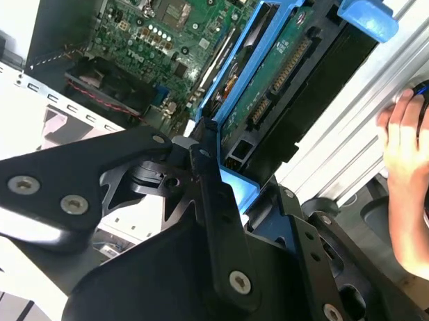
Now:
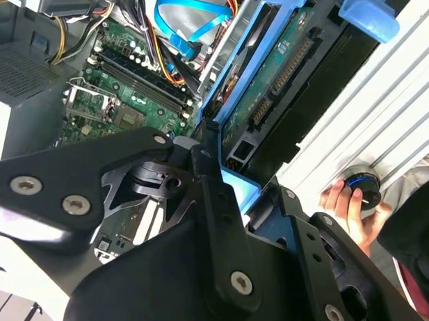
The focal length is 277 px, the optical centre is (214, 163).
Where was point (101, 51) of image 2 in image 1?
out of view
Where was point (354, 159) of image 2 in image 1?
[422, 66]
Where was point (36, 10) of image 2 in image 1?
out of view
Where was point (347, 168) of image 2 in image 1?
[414, 78]
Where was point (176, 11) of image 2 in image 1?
out of view
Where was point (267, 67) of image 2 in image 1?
moved
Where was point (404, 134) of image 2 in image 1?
out of view
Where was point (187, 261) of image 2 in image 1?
on the gripper
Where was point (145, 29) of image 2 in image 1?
out of view
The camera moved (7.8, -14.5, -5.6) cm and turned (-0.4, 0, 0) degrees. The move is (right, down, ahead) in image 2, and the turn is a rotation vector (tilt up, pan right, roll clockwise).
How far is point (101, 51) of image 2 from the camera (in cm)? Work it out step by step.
Same point in image 1: out of view, so can't triangulate
Depth ≈ 37.0 cm
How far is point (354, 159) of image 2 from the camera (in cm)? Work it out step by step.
Same point in image 1: (422, 66)
Lens distortion: small
Corrected for the turn = (422, 66) rotated by (0.4, 0, 0) degrees = (423, 64)
Shift in y = 64 - 159 = -95 px
Pixels from centre = 64 - 163 = -99 px
Depth = (focal length · move down - pixels from centre · move ahead) / shift = (277 · (-14.5) - (-99) · (-5.6)) / (-95) = (-4016.5 - 554.4) / (-95) = -4570.9 / (-95) = 48.1 cm
